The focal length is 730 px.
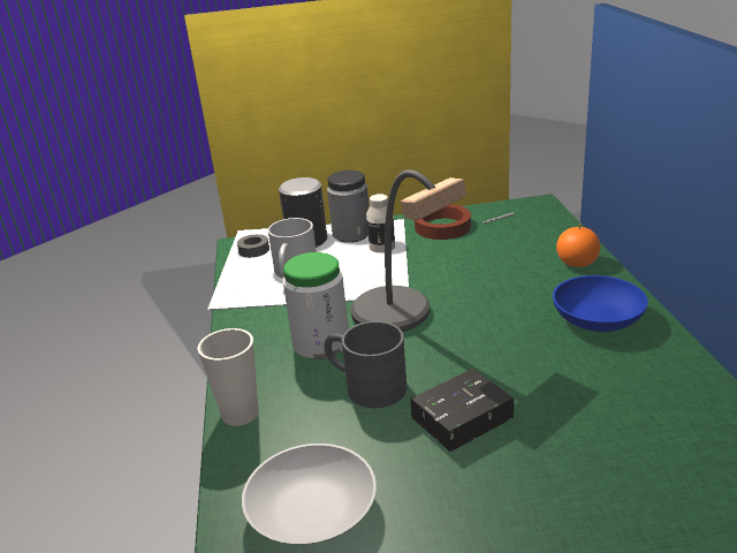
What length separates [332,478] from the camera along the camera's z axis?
790 millimetres

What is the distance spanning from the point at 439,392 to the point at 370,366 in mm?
87

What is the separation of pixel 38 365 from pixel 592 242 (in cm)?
213.4

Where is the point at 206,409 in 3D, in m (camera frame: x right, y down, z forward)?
(-0.204, 0.168, 0.921)

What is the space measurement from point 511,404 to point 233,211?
979 millimetres

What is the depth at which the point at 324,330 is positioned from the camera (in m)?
0.97

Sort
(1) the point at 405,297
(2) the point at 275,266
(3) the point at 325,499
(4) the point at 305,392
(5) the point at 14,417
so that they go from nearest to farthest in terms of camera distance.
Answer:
(3) the point at 325,499
(4) the point at 305,392
(1) the point at 405,297
(2) the point at 275,266
(5) the point at 14,417

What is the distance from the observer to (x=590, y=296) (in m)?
1.06

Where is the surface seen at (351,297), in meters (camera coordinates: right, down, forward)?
(-0.026, 0.033, 1.130)

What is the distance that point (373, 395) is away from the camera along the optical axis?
88.8 centimetres

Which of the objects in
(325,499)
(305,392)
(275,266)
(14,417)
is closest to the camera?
(325,499)

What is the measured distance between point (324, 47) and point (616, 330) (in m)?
0.88

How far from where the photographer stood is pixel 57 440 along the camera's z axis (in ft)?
7.29

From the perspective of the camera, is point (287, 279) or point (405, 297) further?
point (405, 297)

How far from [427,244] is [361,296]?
0.23 metres

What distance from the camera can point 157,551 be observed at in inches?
71.58

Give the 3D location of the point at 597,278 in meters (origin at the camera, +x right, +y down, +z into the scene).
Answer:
(0.332, 0.003, 1.063)

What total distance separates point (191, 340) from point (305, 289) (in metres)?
1.81

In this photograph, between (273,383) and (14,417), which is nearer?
(273,383)

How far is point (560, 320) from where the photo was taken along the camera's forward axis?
1.03 metres

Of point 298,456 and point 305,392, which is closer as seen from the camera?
point 298,456

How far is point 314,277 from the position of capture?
0.93m

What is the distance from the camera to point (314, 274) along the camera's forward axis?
93.8cm
